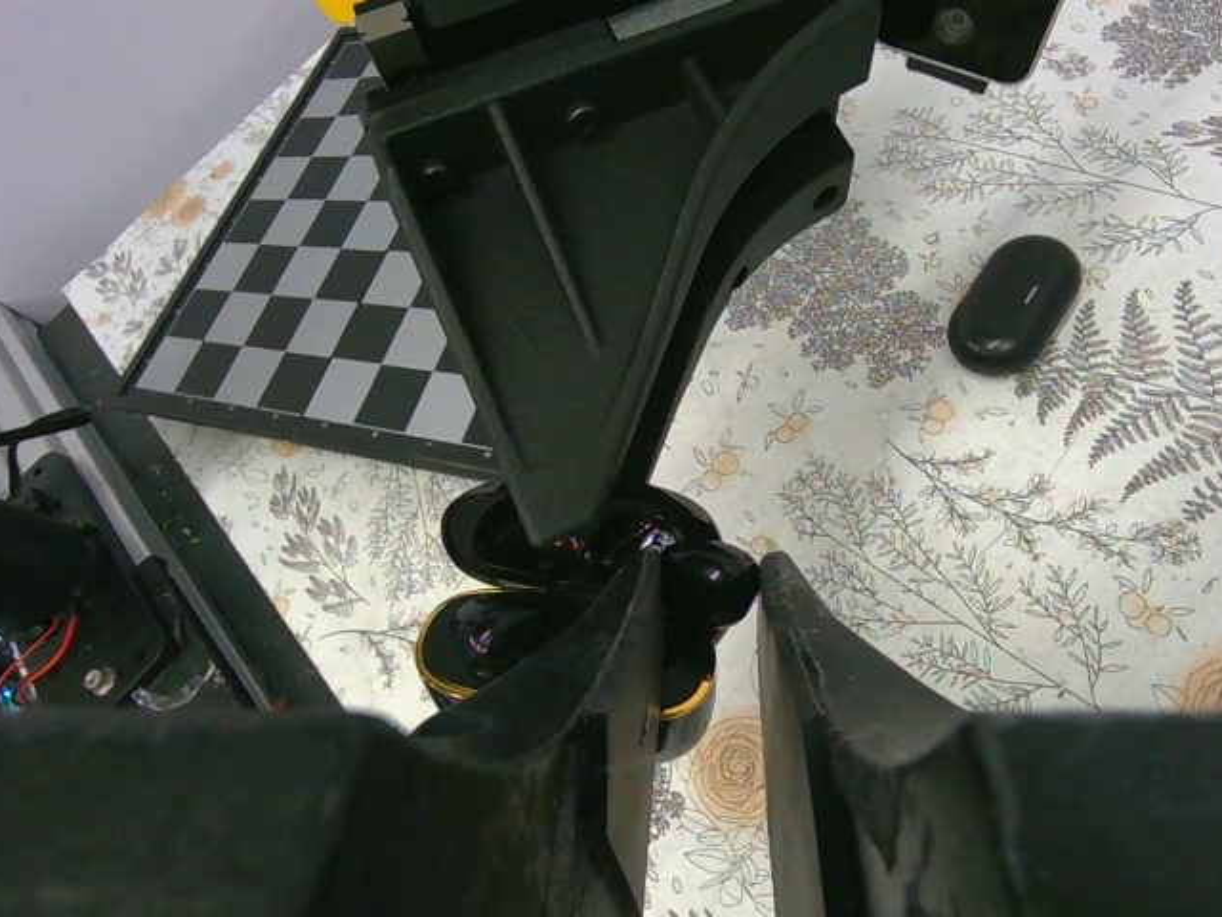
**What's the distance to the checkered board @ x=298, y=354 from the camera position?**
0.455 meters, roughly.

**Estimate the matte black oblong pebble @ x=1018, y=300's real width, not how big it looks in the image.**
It measures about 0.038 meters.

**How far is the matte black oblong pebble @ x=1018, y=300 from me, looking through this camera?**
0.331 meters, roughly.

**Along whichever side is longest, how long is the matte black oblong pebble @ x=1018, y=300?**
Approximately 0.065 meters.

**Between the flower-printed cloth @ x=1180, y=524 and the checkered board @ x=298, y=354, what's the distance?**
Around 0.437 meters.

